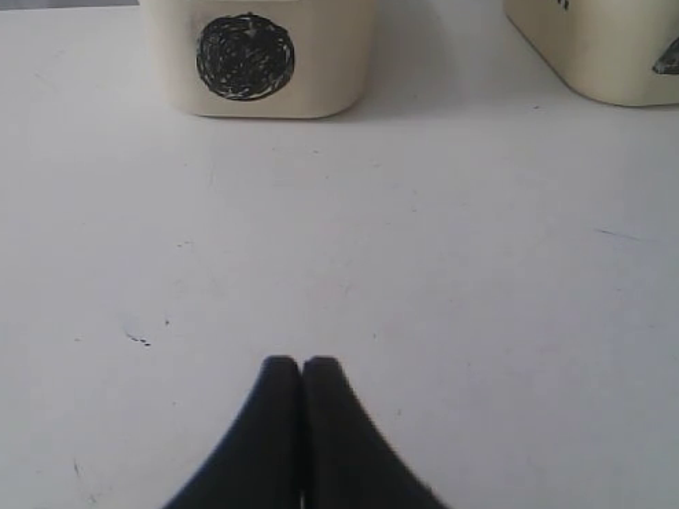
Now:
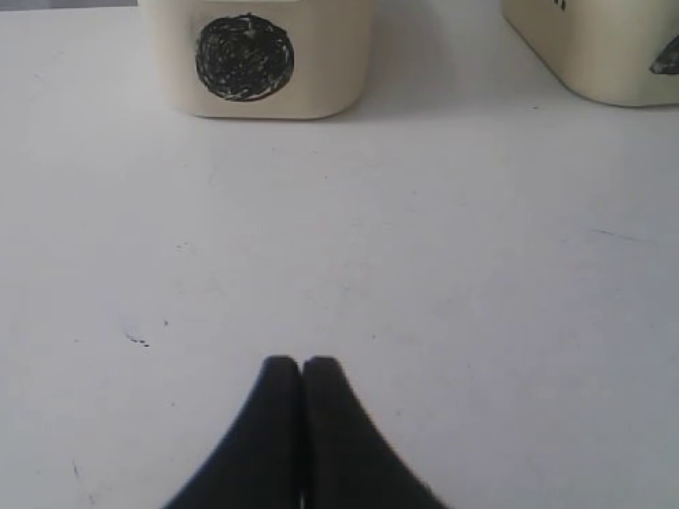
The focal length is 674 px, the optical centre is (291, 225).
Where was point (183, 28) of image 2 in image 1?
[184, 27]
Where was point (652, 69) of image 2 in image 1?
[655, 69]
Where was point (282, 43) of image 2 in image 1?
[283, 42]
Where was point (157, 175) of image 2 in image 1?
[157, 175]
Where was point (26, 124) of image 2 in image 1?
[27, 123]
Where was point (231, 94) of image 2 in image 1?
[232, 93]
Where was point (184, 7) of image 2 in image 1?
[185, 6]
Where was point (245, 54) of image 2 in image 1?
[246, 53]
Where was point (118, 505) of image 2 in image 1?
[118, 507]
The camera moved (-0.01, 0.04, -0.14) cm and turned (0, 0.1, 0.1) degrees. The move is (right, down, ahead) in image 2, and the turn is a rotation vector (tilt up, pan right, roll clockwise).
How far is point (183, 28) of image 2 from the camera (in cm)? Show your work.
Same point in image 1: (184, 27)
Lens distortion: small
Without the rotation = (184, 27) rotated by (0, -0.1, -0.1) degrees = (182, 27)
Parallax in x = 182 - 183 = -1 px, too small to triangulate
Depth: about 44.9 cm
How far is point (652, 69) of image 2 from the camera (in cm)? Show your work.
Same point in image 1: (655, 69)
Lens distortion: small
Without the rotation = (655, 69) rotated by (0, -0.1, -0.1) degrees = (653, 69)
Parallax in x = 653 - 652 = 1 px, too small to triangulate
Depth: about 47.9 cm
